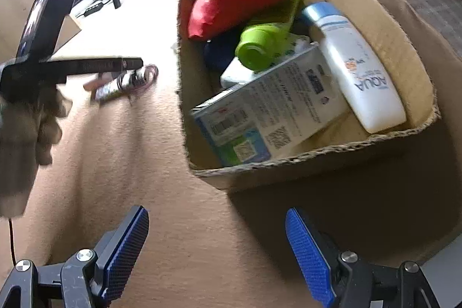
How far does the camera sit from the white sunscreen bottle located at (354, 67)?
The white sunscreen bottle located at (354, 67) sits about 14.6 cm away.
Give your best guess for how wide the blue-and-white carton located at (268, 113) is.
Around 5.8 cm, I'd say.
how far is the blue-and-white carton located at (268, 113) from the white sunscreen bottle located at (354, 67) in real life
That's roughly 7.9 cm.
